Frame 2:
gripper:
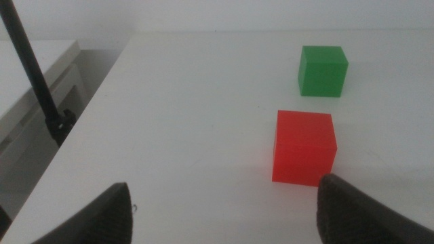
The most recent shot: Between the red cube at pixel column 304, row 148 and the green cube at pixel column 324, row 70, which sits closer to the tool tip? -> the red cube
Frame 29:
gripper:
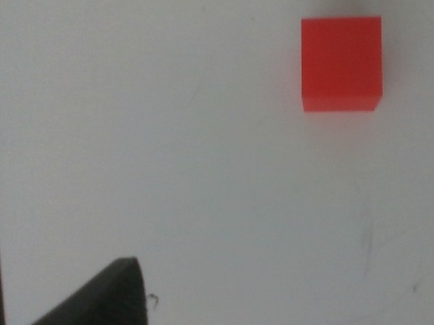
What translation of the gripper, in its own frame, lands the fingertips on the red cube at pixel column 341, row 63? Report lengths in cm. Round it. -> right by 3 centimeters, up by 1 centimeter, forward by 20 centimeters
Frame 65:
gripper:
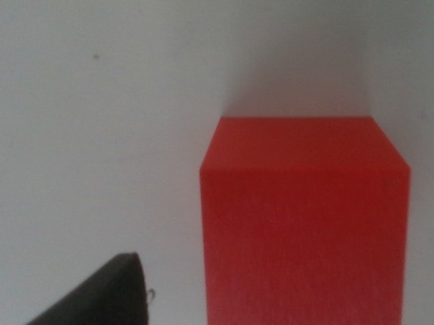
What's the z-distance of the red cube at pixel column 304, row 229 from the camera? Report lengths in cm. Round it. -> 12 centimeters
